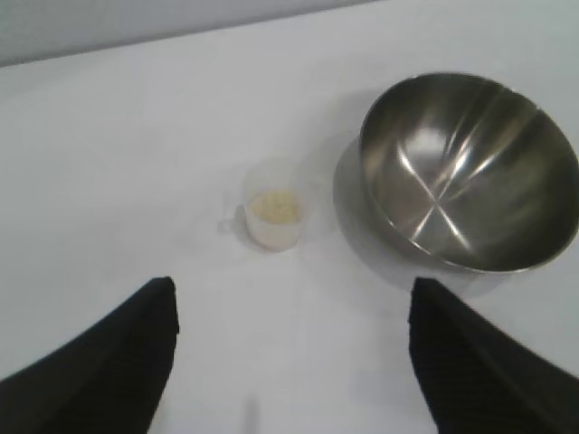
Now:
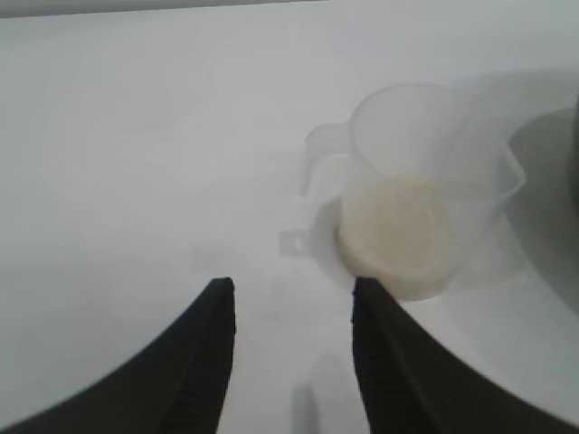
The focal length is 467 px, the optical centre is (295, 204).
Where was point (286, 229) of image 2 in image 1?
[219, 219]
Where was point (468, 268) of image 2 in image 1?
[310, 233]
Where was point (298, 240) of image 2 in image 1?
[226, 225]
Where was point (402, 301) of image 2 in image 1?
[276, 253]
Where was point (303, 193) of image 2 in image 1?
[228, 196]
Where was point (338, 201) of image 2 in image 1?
[247, 199]
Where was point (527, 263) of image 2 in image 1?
[340, 227]
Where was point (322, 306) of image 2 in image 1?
[238, 259]
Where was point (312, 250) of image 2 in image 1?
[233, 230]
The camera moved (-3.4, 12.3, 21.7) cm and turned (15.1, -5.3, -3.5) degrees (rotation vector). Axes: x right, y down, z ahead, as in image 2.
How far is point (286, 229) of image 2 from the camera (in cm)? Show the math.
In image 1: (219, 219)
Lens distortion: small
Without the rotation = (219, 219) rotated by (-15.1, 5.3, 3.5) degrees = (256, 342)
Shift in y = 342 - 229 = 113 px
Pixels from centre = 342 - 204 = 138 px
Depth = (focal length × move down - pixels from centre × move ahead) / shift = (467 × 12.3 - 138 × 21.7) / 113 = (5744.1 - 2994.6) / 113 = 2749.5 / 113 = 24.3 cm
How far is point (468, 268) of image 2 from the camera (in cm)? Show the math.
In image 1: (310, 233)
Lens distortion: small
Without the rotation = (310, 233) rotated by (-15.1, 5.3, 3.5) degrees = (350, 365)
Shift in x = 350 - 468 = -118 px
Pixels from centre = 350 - 295 = 55 px
Depth = (focal length × move right - pixels from centre × move ahead) / shift = (467 × (-3.4) - 55 × 21.7) / (-118) = (-1587.8 - 1193.5) / (-118) = -2781.3 / (-118) = 23.6 cm
